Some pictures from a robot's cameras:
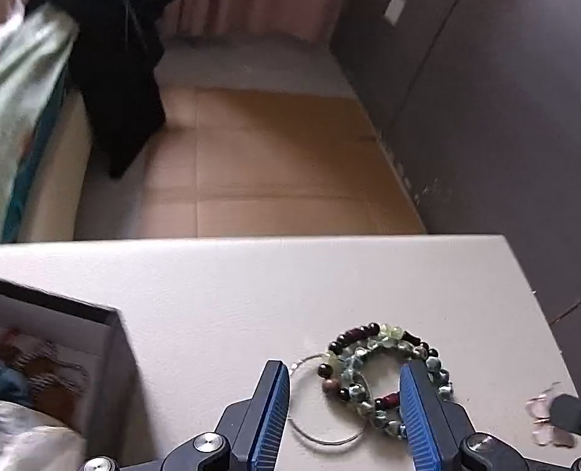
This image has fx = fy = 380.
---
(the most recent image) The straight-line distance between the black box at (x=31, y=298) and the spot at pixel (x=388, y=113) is 113 centimetres.
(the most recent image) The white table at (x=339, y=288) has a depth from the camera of 23 centimetres.
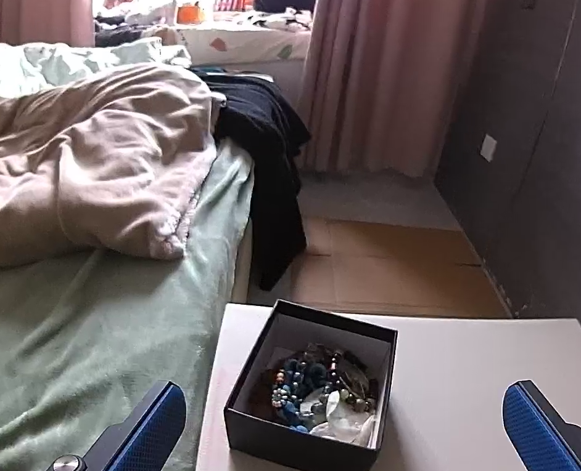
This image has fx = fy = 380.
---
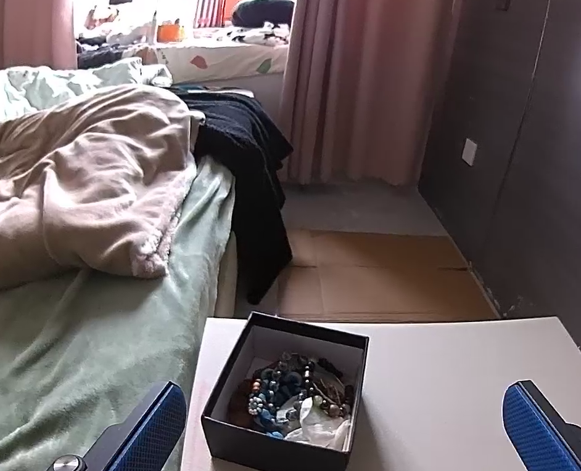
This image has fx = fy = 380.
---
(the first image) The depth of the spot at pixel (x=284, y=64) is 134 centimetres.
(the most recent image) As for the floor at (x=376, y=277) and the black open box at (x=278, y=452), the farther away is the floor.
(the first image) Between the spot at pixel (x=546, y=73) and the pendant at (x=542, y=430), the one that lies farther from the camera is the spot at pixel (x=546, y=73).
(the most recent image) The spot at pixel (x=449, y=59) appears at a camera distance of 143 centimetres.
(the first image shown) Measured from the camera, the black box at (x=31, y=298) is 13 centimetres away.
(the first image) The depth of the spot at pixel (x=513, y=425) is 19 centimetres.
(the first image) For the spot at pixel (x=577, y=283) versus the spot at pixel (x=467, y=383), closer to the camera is the spot at pixel (x=467, y=383).
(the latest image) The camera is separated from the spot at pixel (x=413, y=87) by 148 centimetres.
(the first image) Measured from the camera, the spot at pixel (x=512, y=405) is 20 centimetres away.
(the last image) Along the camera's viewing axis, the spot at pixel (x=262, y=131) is 118 centimetres out.
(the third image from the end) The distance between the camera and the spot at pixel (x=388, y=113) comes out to 111 centimetres.
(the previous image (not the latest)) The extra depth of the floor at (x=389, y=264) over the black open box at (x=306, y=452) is 99 centimetres.
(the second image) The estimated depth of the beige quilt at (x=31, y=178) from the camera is 45 centimetres.
